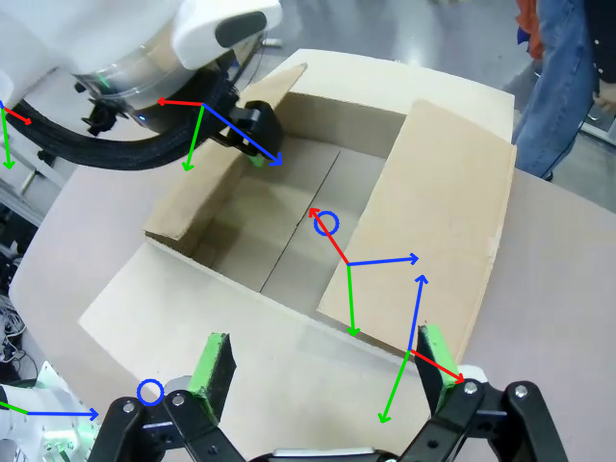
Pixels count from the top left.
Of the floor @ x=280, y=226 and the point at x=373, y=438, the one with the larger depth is the floor @ x=280, y=226.
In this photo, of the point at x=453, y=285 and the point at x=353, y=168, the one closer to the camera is the point at x=453, y=285.
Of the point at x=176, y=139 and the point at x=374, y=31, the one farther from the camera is the point at x=374, y=31.
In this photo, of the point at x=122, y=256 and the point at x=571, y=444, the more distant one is the point at x=122, y=256.
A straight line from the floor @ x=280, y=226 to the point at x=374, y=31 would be 1854 mm long.
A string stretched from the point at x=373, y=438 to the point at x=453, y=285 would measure 136 mm.
